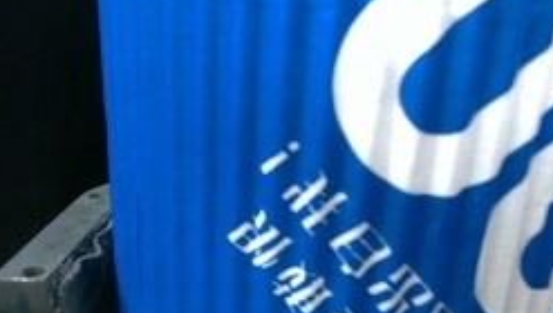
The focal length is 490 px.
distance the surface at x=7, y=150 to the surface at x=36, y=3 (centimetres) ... 35.2
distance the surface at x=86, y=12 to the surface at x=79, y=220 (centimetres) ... 123.4
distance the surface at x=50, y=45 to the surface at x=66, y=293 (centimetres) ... 122.9
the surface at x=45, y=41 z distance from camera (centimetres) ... 114.6
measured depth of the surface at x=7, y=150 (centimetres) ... 117.0
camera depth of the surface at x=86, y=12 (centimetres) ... 118.1
